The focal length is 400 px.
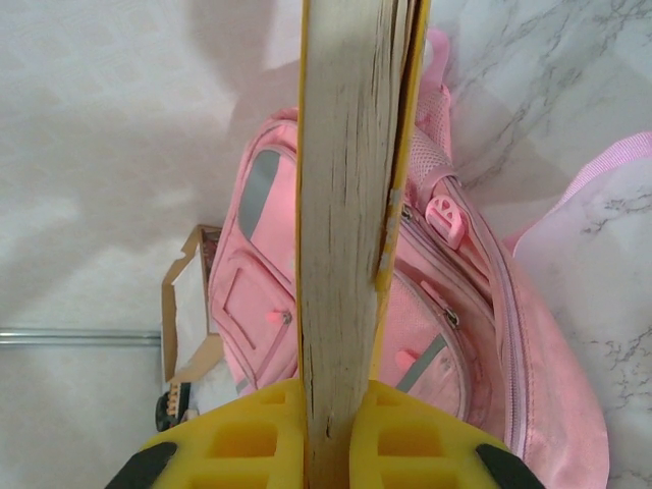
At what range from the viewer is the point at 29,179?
20.55 inches

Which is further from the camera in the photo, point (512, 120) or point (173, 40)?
point (173, 40)

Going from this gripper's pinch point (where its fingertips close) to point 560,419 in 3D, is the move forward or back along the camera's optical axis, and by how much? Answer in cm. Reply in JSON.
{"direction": "forward", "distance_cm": 13.1}

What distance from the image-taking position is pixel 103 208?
60.5 centimetres

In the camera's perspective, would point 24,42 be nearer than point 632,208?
No

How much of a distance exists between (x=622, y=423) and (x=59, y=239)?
736 millimetres

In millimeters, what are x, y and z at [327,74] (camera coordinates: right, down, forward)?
(0, -28, 64)

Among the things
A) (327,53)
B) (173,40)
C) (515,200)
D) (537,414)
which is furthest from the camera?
(173,40)

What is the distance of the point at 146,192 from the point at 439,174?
46.6 centimetres

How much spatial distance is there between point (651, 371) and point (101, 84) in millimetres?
543

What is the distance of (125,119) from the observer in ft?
1.594

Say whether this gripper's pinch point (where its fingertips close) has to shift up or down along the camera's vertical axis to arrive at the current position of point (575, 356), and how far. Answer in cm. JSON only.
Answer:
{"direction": "down", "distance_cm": 3.3}

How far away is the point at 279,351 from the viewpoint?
0.407m

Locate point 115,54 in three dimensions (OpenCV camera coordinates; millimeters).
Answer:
(-220, -203, 416)

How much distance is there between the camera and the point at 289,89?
51.0cm

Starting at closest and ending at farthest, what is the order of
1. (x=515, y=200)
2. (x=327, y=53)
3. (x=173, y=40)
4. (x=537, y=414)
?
(x=327, y=53) < (x=537, y=414) < (x=515, y=200) < (x=173, y=40)

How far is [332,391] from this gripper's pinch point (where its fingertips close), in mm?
21

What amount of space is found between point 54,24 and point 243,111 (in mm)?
211

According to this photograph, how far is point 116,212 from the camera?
619 mm

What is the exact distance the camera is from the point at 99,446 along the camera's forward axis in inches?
33.53

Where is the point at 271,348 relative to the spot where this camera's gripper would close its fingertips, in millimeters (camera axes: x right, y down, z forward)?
(-57, 69, 322)

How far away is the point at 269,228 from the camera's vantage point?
416mm

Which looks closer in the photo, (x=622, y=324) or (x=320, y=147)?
(x=320, y=147)

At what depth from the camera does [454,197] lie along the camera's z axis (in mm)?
291

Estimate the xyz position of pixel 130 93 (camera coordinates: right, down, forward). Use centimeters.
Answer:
(-22.4, -17.8, 45.8)

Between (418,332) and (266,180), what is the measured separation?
222 millimetres

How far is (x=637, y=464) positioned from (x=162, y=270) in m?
0.765
